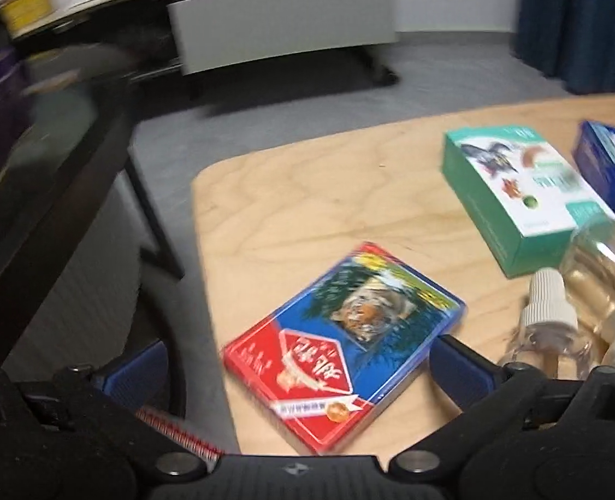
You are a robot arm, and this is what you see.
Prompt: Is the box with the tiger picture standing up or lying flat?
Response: Lying flat

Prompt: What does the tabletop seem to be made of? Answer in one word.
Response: Wood

Prompt: Length of the straight line joining the red card box located at x=344, y=357 and the point at x=292, y=183?
Response: 14.4 centimetres.

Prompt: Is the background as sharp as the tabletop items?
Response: No, the background looks blurrier than the items on the table.

